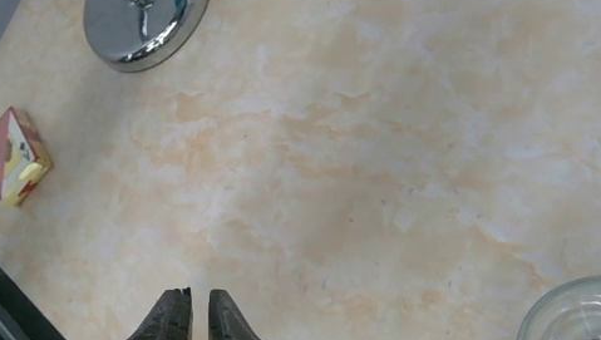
From the camera, how far is the point at (x=595, y=50)? -> 371mm
From the camera's point of view, is the point at (x=368, y=178) or the point at (x=68, y=172) farther away? -> the point at (x=68, y=172)
Quick one: depth of the point at (x=102, y=236)? -> 483mm
depth from camera for the point at (x=119, y=157) -> 502mm
Depth comparison between the point at (x=68, y=126) and the point at (x=316, y=163): which is farther? -> the point at (x=68, y=126)
Q: distance between the point at (x=368, y=178) and the point at (x=316, y=163)? -> 42mm
Taking depth into account, what's the distance between the point at (x=68, y=172) and the point at (x=102, y=236)? -> 89mm
